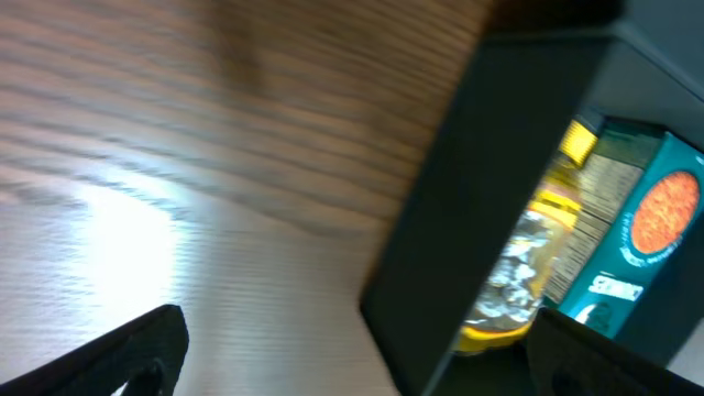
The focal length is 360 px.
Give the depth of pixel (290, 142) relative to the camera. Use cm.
around 18.8 centimetres
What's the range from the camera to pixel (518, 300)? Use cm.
around 22.2 centimetres
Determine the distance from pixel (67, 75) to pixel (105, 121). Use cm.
around 2.2 centimetres
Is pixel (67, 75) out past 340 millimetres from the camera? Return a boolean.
false
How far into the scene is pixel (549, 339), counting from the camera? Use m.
around 0.085 metres
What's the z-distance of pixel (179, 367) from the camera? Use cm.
around 9.4 centimetres
